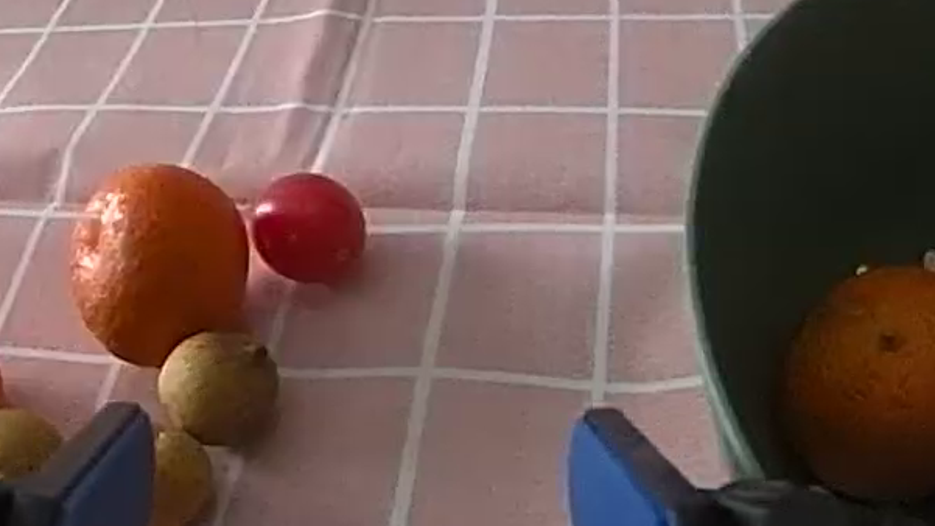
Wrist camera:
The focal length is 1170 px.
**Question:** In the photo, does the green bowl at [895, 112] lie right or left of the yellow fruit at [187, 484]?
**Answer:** Right

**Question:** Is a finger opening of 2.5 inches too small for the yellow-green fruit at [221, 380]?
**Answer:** Nope

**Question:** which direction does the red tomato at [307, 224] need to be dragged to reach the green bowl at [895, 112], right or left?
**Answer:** Right

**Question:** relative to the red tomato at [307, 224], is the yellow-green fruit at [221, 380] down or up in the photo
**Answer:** Down

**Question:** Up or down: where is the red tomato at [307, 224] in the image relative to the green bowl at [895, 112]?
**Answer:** Down

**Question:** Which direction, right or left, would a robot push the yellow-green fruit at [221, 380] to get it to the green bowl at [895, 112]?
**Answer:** Right

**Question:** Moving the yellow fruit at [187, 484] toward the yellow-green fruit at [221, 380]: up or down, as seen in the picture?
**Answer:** Up

